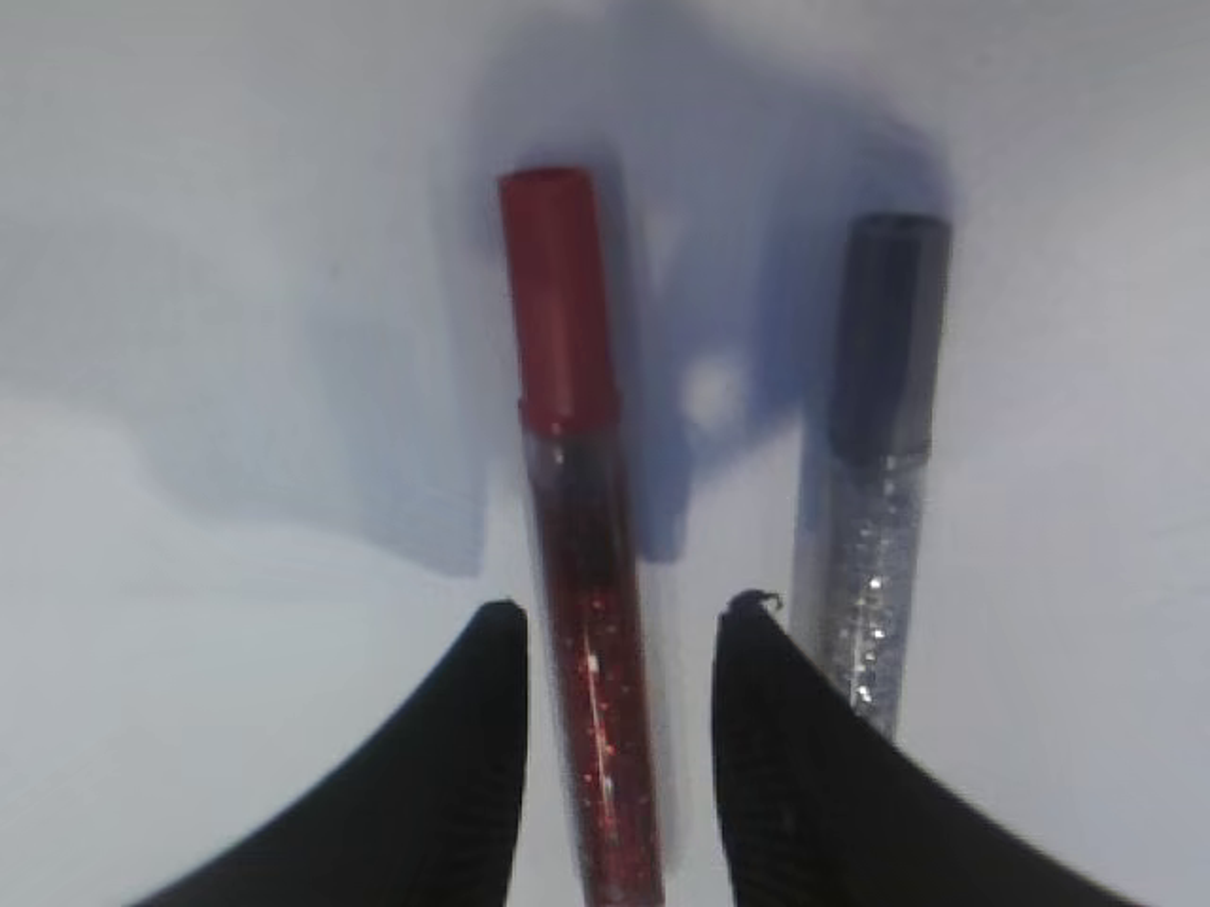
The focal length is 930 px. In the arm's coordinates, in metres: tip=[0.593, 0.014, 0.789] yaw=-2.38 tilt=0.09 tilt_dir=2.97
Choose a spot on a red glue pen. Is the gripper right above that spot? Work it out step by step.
Red glue pen: pixel (571, 531)
Where the gripper would land: (618, 603)
Gap right in the picture: about -0.006 m
Gap up in the picture: about 0.011 m
Picture right, in the arm's axes = (cos(yaw), sin(yaw)) = (cos(-2.38), sin(-2.38)) = (-0.724, -0.690)
Picture up, in the arm's axes = (-sin(yaw), cos(yaw)) = (0.690, -0.724)
Move = gap right * picture right + gap up * picture up = -0.006 * (-0.724, -0.690) + 0.011 * (0.690, -0.724) = (0.012, -0.004) m
Target = tip + move = (0.593, 0.014) + (0.012, -0.004) = (0.605, 0.010) m
Distance to move = sqrt(0.012^2 + (-0.004)^2) = 0.013 m
Lined up (within 0.02 m)? 0.013 < 0.02, so yes
